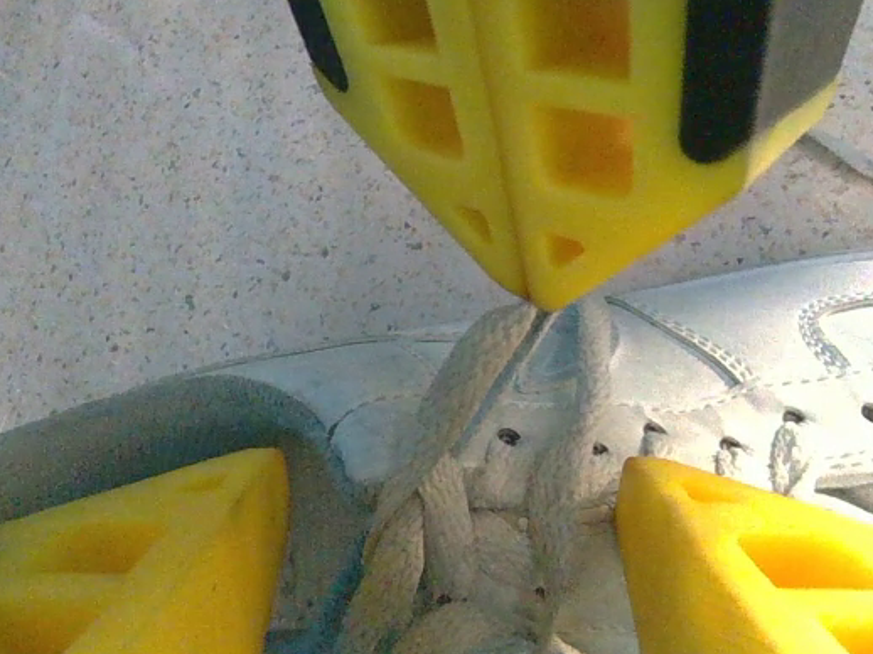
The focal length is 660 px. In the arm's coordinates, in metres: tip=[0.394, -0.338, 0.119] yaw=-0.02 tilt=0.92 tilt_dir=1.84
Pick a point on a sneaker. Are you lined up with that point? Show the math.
Sneaker: at (457, 452)
Going straight down, the gripper lands at: (453, 494)
Offset right in the picture ≈ 0.001 m
Offset up in the picture ≈ 0.005 m
Picture right, in the arm's axes = (cos(yaw), sin(yaw)) = (cos(-0.02), sin(-0.02)) = (1.000, -0.020)
Picture up, in the arm's axes = (-sin(yaw), cos(yaw)) = (0.020, 1.000)
Move = offset right × picture right + offset up × picture up = 0.001 × (1.000, -0.020) + 0.005 × (0.020, 1.000) = (0.001, 0.005) m
Goal = tip + move = (0.394, -0.338) + (0.001, 0.005) = (0.395, -0.333) m
Length of the move = √(0.001² + 0.005²) = 0.005 m
Lined up (within 0.02 m)? 0.005 < 0.02, so yes
